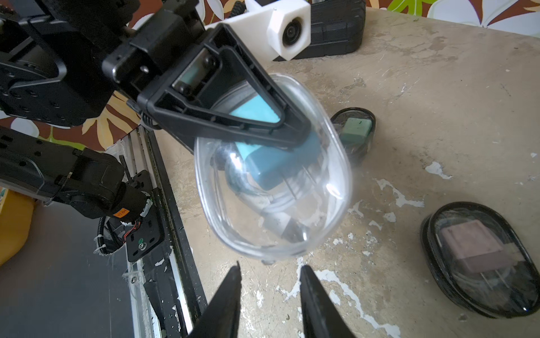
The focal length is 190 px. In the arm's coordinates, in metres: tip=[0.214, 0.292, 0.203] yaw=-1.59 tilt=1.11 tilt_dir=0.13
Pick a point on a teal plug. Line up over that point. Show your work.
Teal plug: pixel (277, 166)
Spot straight below the gripper: (311, 300)
Offset right in the image: about 0.011 m, after correcting for the viewing angle (in raw pixels, the point is left of the landing spot)
Offset up in the image: about 0.043 m
Image right, in the arm's axes = (cos(yaw), sin(yaw)) = (cos(-1.59), sin(-1.59)) = (-0.019, -1.000)
Image up, in the arm's axes = (-sin(yaw), cos(yaw)) = (1.000, -0.019)
Move = offset right * image right + offset up * image up = 0.011 * (-0.019, -1.000) + 0.043 * (1.000, -0.019) = (0.043, -0.012) m
Goal = tip + move = (0.214, 0.292) + (0.043, -0.012) = (0.257, 0.280) m
Length of the move = sqrt(0.043^2 + (-0.012)^2) = 0.045 m
Lined up before moving (within 0.02 m)? 0.045 >= 0.02, so no
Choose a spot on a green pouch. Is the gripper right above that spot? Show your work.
Green pouch: pixel (354, 132)
Spot straight below the gripper: (311, 300)
Offset right in the image: about 0.101 m
Offset up in the image: about 0.215 m
Image right, in the arm's axes = (cos(yaw), sin(yaw)) = (cos(-1.59), sin(-1.59)) = (-0.019, -1.000)
Image up, in the arm's axes = (-sin(yaw), cos(yaw)) = (1.000, -0.019)
Move = offset right * image right + offset up * image up = 0.101 * (-0.019, -1.000) + 0.215 * (1.000, -0.019) = (0.213, -0.105) m
Goal = tip + move = (0.214, 0.292) + (0.213, -0.105) = (0.427, 0.187) m
Length of the move = sqrt(0.213^2 + (-0.105)^2) = 0.237 m
Lined up (within 0.02 m)? 0.237 >= 0.02, so no
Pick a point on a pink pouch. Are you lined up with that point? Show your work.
Pink pouch: pixel (479, 260)
Spot straight below the gripper: (311, 300)
Offset right in the image: about 0.178 m
Offset up in the image: about 0.028 m
Image right, in the arm's axes = (cos(yaw), sin(yaw)) = (cos(-1.59), sin(-1.59)) = (-0.019, -1.000)
Image up, in the arm's axes = (-sin(yaw), cos(yaw)) = (1.000, -0.019)
Move = offset right * image right + offset up * image up = 0.178 * (-0.019, -1.000) + 0.028 * (1.000, -0.019) = (0.025, -0.179) m
Goal = tip + move = (0.214, 0.292) + (0.025, -0.179) = (0.239, 0.113) m
Length of the move = sqrt(0.025^2 + (-0.179)^2) = 0.181 m
Lined up (within 0.02 m)? 0.181 >= 0.02, so no
